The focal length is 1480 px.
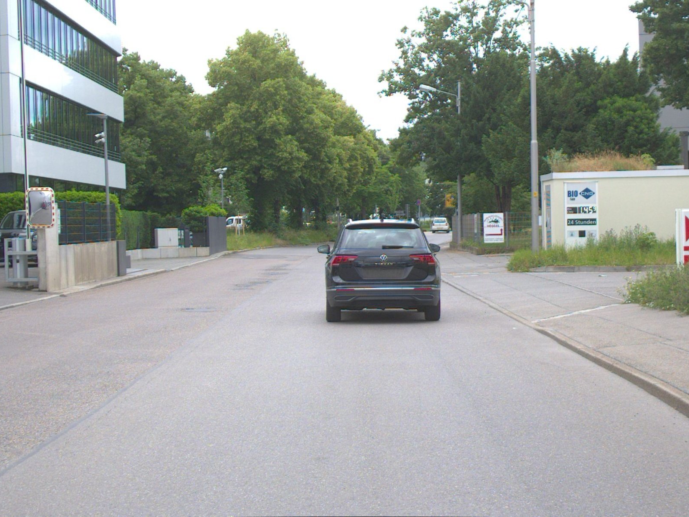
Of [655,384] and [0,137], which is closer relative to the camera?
[655,384]

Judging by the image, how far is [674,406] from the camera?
11.9m

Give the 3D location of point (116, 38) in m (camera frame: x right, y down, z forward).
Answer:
(-11.31, -10.88, 73.34)

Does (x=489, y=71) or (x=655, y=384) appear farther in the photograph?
(x=489, y=71)

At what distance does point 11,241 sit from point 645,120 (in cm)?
3115

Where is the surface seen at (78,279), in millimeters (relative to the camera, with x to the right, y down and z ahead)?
(-6537, 523, 36322)

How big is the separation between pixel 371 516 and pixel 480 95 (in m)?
67.4

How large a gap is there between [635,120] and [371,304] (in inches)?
1650

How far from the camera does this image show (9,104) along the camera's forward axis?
53.3m

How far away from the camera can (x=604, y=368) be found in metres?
15.1

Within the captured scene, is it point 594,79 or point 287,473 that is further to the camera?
point 594,79

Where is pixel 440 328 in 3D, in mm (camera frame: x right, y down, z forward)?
(1404, 1016, 21509)

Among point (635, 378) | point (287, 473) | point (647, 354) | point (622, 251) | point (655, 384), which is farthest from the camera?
point (622, 251)

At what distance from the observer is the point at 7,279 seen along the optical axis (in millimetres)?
36203

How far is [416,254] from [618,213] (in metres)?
25.1

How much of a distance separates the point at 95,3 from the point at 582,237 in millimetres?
31962

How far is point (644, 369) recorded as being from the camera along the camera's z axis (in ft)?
46.6

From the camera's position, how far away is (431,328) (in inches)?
845

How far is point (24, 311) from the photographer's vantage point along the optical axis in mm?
27003

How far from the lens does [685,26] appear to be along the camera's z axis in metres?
50.1

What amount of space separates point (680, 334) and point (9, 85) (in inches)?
1567

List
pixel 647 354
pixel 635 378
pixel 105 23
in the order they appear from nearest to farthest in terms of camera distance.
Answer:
1. pixel 635 378
2. pixel 647 354
3. pixel 105 23

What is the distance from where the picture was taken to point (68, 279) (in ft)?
115
